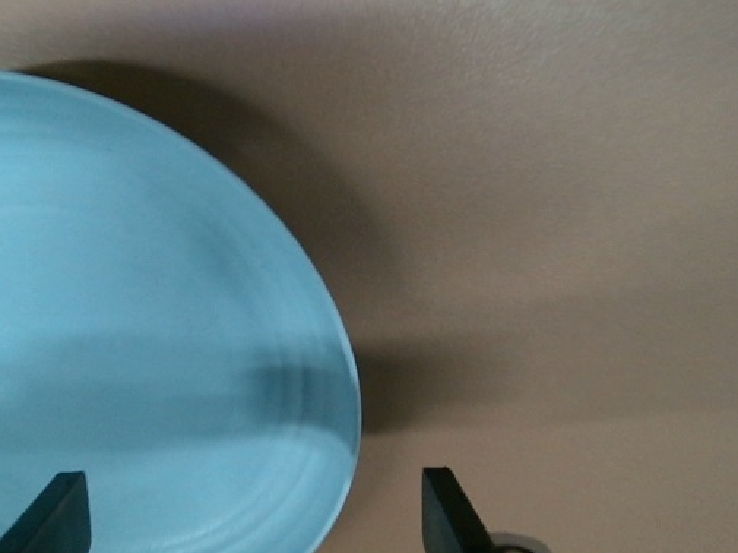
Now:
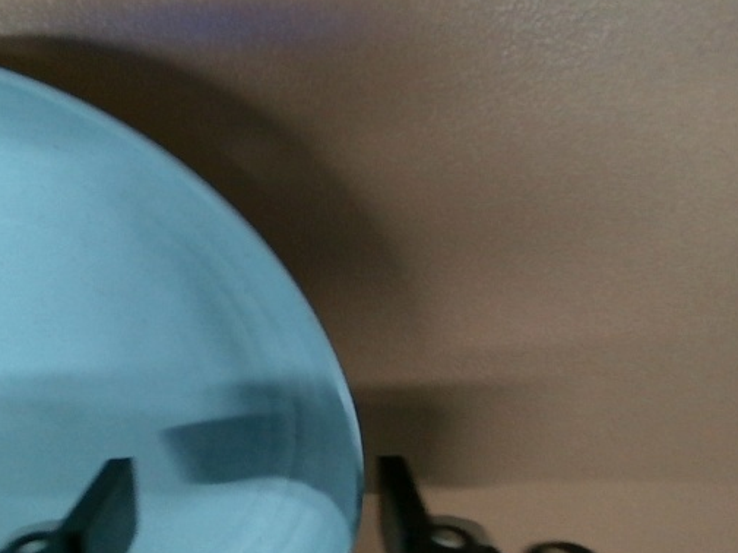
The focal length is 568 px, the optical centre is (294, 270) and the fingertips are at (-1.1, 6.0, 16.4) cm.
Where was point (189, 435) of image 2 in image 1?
[209, 392]
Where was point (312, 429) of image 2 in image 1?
[318, 384]
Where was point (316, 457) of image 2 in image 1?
[321, 407]
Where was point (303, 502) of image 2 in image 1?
[310, 445]
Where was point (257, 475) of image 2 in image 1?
[269, 425]
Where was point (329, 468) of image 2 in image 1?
[333, 415]
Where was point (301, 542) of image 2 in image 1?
[308, 480]
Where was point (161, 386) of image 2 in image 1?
[187, 350]
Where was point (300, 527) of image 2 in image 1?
[307, 468]
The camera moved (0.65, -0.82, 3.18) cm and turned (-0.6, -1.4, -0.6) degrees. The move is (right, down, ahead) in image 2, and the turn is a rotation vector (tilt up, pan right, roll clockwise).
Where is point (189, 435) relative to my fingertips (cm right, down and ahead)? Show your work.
Same point in image 1: (209, 392)
Lens distortion: small
Corrected for the turn = (209, 392) rotated by (0.6, 1.4, 0.6) degrees = (222, 385)
Disparity in y = 385 - 435 = -50 px
Pixels from centre = 385 - 270 = 115 px
Depth = (focal length * move down - pixels from centre * move ahead) / disparity = (568 * (-0.82) - 115 * 3.18) / (-50) = (-465.76 - 365.7) / (-50) = -831.46 / (-50) = 16.6 cm
Right of the camera = (x - centre x) * depth / focal length = (189 - 294) * 16.6 / 568 = -3.1 cm
Down from the camera = (y - centre y) * depth / focal length = (435 - 270) * 16.6 / 568 = 4.8 cm
From the fingertips = (right, down, depth) - fingertips = (-3.1, 4.8, 16.6) - (-1.1, 6.0, 16.4) = (-2.0, -1.2, 0.2) cm
Between the fingers? maybe
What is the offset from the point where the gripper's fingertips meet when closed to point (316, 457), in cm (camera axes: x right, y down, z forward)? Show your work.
Same point in image 1: (321, 407)
Lens distortion: small
Corrected for the turn = (321, 407) rotated by (0.6, 1.4, 0.6) degrees = (333, 401)
Disparity in y = 401 - 457 = -56 px
Pixels from centre = 401 - 270 = 131 px
Depth = (focal length * move down - pixels from centre * move ahead) / disparity = (568 * (-0.82) - 131 * 3.18) / (-56) = (-465.76 - 416.58) / (-56) = -882.34 / (-56) = 15.8 cm
Right of the camera = (x - centre x) * depth / focal length = (316 - 294) * 15.8 / 568 = 0.6 cm
Down from the camera = (y - centre y) * depth / focal length = (457 - 270) * 15.8 / 568 = 5.2 cm
From the fingertips = (right, down, depth) - fingertips = (0.6, 5.2, 15.8) - (-1.1, 6.0, 16.4) = (1.7, -0.8, -0.6) cm
Between the fingers? yes
